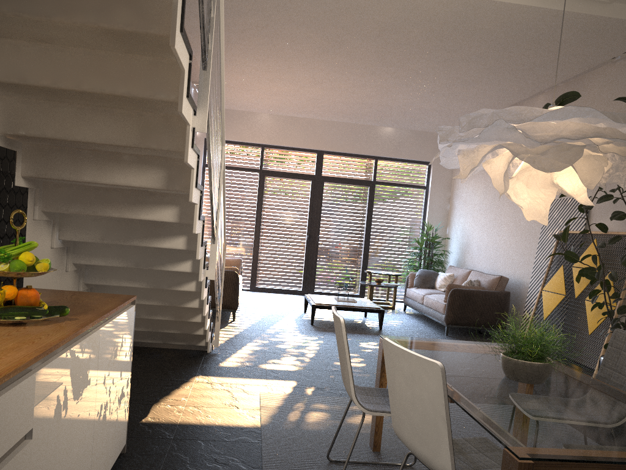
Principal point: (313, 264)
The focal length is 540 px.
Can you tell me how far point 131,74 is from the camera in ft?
7.30

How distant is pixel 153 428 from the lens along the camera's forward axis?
342cm

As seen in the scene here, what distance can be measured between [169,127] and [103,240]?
3.86ft

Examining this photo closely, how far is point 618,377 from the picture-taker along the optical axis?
2993 millimetres

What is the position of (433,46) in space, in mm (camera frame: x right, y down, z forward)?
(1306, -2363, 5857)

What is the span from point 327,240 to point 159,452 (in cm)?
813

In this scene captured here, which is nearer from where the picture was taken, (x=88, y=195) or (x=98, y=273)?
(x=88, y=195)

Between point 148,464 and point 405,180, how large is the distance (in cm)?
904

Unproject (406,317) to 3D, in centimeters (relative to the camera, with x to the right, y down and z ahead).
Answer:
(158, 89, 910)

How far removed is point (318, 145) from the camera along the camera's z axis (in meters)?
10.6

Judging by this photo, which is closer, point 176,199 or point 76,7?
point 76,7

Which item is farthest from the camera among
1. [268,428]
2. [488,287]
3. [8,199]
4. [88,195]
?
[488,287]

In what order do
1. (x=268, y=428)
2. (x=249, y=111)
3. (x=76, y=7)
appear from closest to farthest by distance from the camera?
(x=76, y=7)
(x=268, y=428)
(x=249, y=111)

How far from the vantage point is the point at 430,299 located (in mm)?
8442

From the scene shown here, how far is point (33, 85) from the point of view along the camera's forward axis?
7.19ft

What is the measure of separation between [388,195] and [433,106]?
2.77 meters

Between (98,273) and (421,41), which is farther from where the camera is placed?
(421,41)

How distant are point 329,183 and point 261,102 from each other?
2322 millimetres

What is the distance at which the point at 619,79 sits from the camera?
19.8ft

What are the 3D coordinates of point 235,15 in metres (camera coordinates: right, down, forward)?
(-0.79, -2.53, 5.49)

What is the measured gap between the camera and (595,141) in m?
2.27

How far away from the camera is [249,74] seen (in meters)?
7.60

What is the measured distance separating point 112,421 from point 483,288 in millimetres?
6269
